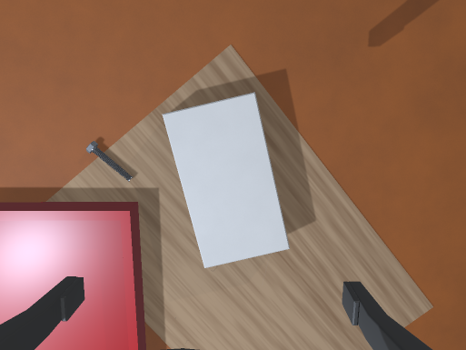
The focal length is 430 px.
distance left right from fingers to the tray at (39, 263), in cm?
Left 16.6 cm
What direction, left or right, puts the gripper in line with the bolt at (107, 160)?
Left
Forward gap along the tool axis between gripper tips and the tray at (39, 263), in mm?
Roughly 200 mm
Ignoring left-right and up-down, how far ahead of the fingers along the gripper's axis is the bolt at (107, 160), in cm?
Roughly 19.6 cm
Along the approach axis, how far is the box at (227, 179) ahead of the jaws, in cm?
Roughly 16.9 cm
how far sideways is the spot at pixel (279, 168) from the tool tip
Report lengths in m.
Right 0.041 m
